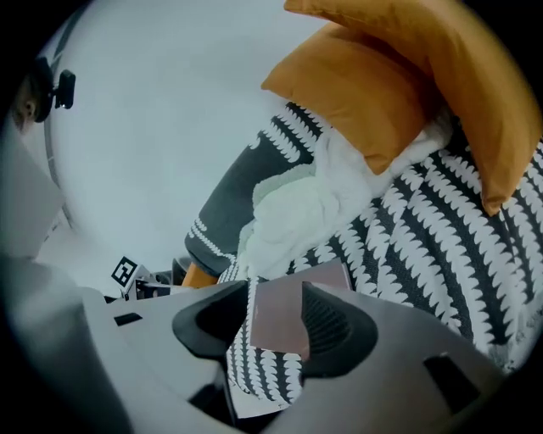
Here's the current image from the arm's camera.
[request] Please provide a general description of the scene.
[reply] The view shows a surface covered by a black and white patterned textile, with plump mustard-orange cushions and a crumpled white cloth resting on it. A flat pinkish-brown item lies near the gripper's dark fingertips. A pale wall or floor area fills the upper left, and a black and white square marker is visible at the lower left.
[request] I'm trying to figure out if the spot at [291, 139] or the spot at [357, 227] is closer to the camera. Which?
[reply] Of the spot at [291, 139] and the spot at [357, 227], the lower depth value goes to the spot at [357, 227].
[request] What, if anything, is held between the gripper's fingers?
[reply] Nothing is clearly held.
[request] What's the straight distance from the spot at [386, 164] over to the point located at [293, 309]? Report lengths in cm. Roughly is fine.
[reply] The estimated distance from the point located at [293, 309] to the spot at [386, 164] is 37 cm.
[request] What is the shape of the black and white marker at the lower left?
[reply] Square.
[request] Between the spot at [331, 108] and the spot at [188, 232], what's closest to the camera?
[reply] Between the spot at [331, 108] and the spot at [188, 232], the one that comes first in depth is the spot at [331, 108].
[request] How much larger is the depth of the spot at [317, 195] than that of the point located at [293, 309]? Report lengths in cm. Roughly is fine.
[reply] Along the optical axis, the spot at [317, 195] is offset behind the point located at [293, 309] by 7 cm.
